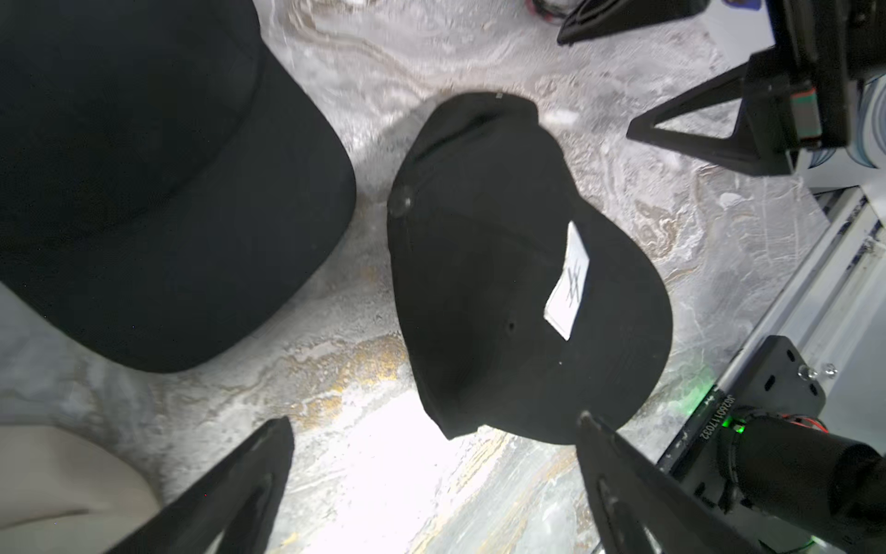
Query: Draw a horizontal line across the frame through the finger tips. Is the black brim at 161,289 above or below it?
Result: Above.
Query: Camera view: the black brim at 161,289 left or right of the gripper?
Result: Left.
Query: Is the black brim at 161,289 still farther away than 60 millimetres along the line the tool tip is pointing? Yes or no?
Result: Yes.
